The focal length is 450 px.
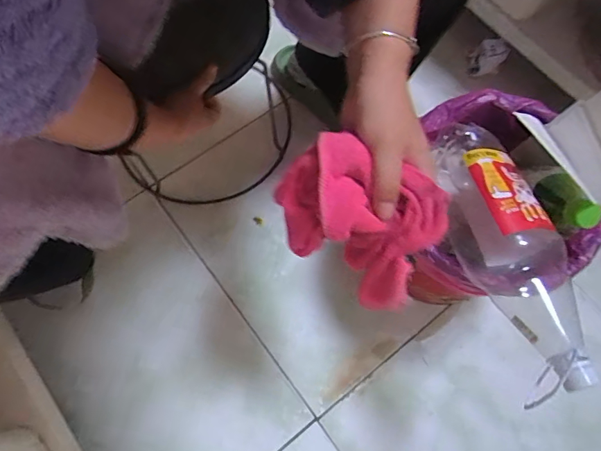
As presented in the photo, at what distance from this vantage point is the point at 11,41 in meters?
0.205

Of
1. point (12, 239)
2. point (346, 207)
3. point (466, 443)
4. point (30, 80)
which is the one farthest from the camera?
point (466, 443)

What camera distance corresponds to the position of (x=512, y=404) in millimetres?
721

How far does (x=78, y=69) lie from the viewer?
27.0 centimetres

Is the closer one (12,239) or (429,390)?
(12,239)

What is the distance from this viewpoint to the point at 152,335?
2.449 feet

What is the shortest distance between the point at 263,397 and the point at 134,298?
27.3cm

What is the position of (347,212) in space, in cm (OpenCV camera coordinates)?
(3.6, -1.0, 34.1)

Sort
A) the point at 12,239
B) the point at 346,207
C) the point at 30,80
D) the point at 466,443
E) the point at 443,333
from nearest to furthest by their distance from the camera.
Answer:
the point at 30,80 < the point at 346,207 < the point at 12,239 < the point at 466,443 < the point at 443,333

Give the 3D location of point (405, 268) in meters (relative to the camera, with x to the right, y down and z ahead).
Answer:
(0.090, 0.037, 0.384)

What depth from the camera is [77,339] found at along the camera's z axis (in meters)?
0.743

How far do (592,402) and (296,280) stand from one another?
1.840ft

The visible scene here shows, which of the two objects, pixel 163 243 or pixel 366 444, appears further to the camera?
pixel 163 243

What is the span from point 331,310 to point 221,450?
0.276m

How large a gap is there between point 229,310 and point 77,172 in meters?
0.375

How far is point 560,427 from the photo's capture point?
701 mm

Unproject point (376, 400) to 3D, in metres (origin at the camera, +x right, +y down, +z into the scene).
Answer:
(0.122, 0.280, 0.717)

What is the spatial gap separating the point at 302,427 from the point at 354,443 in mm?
85

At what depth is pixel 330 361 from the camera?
73.7 cm

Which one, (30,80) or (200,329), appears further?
(200,329)

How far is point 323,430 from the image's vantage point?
0.705m

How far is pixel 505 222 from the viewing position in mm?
442

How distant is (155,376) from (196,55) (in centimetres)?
49.5
